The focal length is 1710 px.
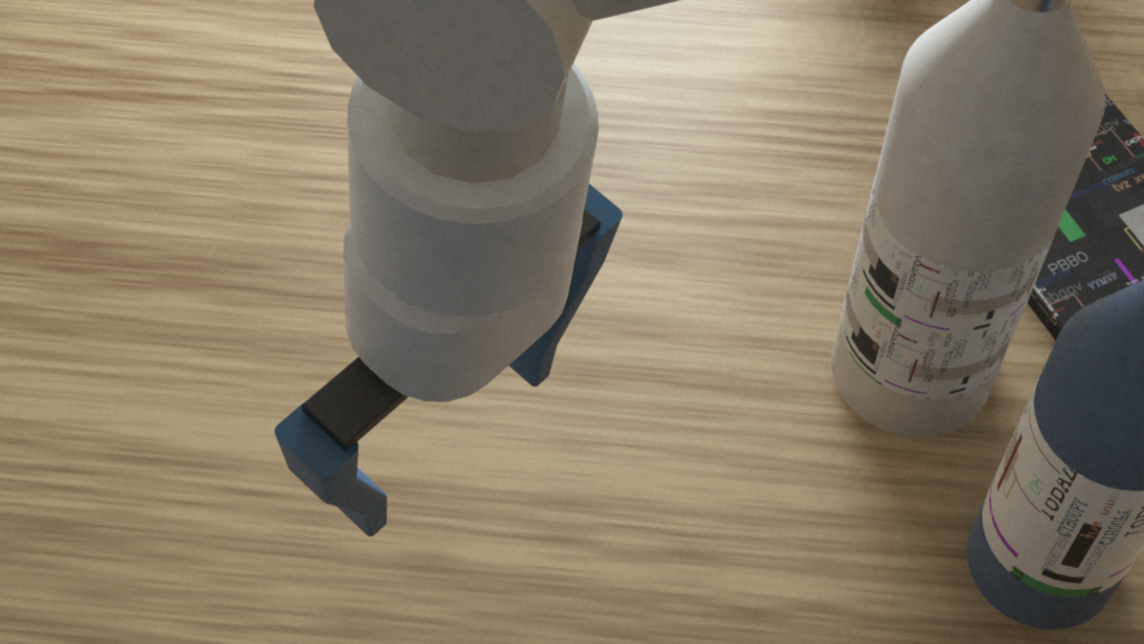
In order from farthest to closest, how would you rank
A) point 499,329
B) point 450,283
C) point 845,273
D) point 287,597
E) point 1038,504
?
point 845,273 → point 287,597 → point 1038,504 → point 499,329 → point 450,283

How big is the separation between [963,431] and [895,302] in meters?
0.12

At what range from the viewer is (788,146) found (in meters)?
1.02

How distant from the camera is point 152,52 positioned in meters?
1.06

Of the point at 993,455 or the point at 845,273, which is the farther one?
the point at 845,273

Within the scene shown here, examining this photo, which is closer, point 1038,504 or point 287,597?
point 1038,504

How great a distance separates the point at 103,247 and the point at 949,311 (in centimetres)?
47.9

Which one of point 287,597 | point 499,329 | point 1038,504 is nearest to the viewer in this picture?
point 499,329

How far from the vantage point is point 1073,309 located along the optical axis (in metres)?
0.94

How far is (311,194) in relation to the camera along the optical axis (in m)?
1.00

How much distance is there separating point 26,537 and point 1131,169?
2.128ft

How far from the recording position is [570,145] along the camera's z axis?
0.48 metres

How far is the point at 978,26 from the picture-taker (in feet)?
2.31

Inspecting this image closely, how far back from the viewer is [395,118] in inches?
18.34

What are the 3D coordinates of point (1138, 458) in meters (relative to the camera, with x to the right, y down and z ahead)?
(0.233, 0.056, 0.705)

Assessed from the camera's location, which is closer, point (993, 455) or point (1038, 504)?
point (1038, 504)

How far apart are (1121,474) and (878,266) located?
161mm

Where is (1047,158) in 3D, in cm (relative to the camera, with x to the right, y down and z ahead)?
(20.0, -6.9, 71.8)

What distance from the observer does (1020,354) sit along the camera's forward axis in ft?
3.09

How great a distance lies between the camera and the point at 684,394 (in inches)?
36.51

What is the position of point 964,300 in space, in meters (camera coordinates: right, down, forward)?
(0.184, -0.010, 0.802)

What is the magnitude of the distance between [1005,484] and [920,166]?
16.1 cm

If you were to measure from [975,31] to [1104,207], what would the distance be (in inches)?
12.34
